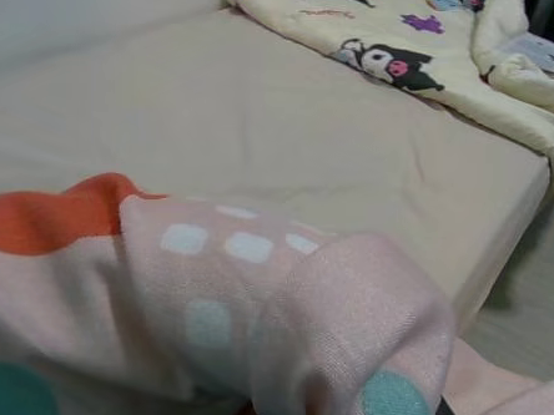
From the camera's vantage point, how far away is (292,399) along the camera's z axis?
6.5 cm

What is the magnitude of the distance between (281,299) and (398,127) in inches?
37.42

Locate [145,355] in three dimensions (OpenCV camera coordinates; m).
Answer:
(-0.021, 0.024, 0.080)

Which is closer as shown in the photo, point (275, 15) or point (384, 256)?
point (384, 256)

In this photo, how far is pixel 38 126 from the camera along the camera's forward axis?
2.804ft

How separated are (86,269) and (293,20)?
1.23 m

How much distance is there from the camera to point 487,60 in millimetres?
1102

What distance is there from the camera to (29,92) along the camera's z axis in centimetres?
91.6

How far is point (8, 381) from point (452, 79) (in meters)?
1.10

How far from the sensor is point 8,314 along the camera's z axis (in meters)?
0.08

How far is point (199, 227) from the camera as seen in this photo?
84 mm

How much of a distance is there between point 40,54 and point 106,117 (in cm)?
23.6

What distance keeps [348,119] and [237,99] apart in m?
0.21

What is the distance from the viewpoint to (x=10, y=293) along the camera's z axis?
0.266 feet

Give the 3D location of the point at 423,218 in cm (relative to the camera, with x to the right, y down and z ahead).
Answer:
(23.4, 1.8, 79.7)

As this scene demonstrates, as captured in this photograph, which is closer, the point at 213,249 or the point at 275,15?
the point at 213,249

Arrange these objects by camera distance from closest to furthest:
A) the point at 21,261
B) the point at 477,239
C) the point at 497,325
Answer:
1. the point at 21,261
2. the point at 477,239
3. the point at 497,325

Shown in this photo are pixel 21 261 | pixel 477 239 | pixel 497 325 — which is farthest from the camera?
pixel 497 325

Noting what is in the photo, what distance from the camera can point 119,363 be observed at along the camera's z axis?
80 mm

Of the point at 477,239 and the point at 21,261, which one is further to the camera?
the point at 477,239

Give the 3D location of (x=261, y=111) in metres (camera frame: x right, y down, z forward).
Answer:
(-0.027, -0.176, 0.955)

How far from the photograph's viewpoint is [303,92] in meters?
1.03
